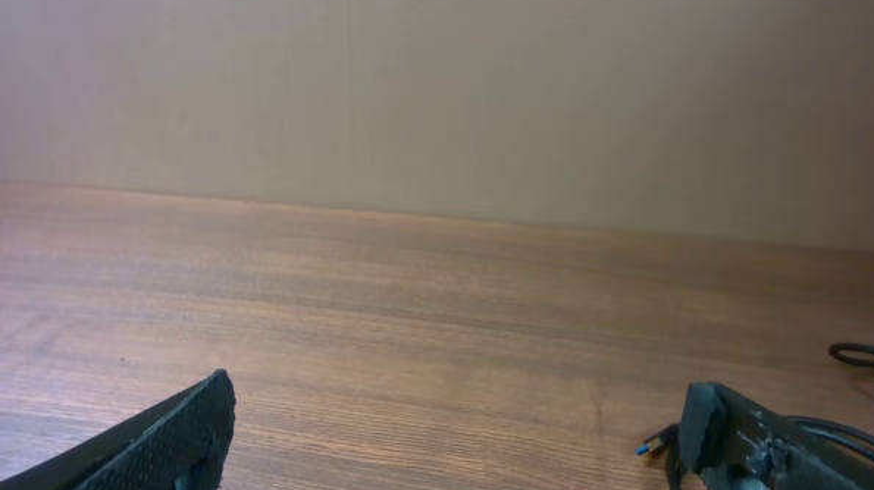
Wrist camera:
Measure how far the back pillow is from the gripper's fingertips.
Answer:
Not found
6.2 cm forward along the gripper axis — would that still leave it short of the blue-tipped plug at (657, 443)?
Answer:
Yes
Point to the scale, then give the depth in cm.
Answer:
Scale not found
